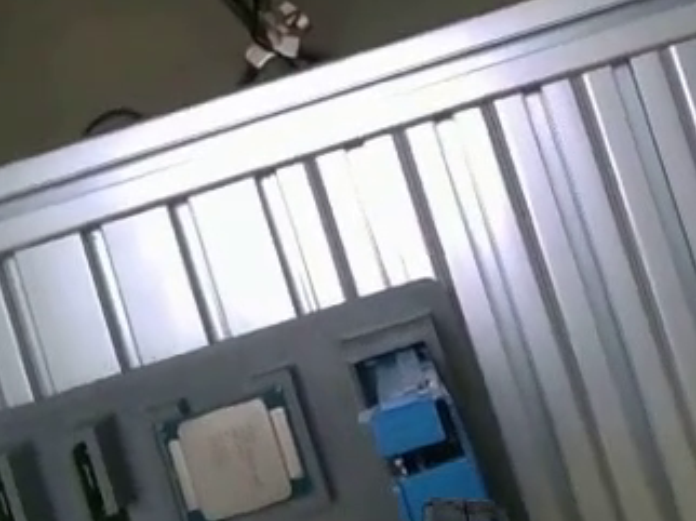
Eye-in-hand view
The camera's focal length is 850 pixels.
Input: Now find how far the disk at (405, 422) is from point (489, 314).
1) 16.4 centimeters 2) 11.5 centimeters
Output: 1
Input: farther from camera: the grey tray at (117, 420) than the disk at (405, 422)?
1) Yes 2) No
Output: 1
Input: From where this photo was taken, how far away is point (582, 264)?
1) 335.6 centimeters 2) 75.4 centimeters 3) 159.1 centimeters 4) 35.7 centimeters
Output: 4
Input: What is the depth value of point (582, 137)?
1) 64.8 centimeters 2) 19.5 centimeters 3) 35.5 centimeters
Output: 3
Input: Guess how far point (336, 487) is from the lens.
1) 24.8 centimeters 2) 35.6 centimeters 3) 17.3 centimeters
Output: 2
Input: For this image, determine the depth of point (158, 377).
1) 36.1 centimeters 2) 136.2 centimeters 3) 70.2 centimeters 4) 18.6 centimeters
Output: 1
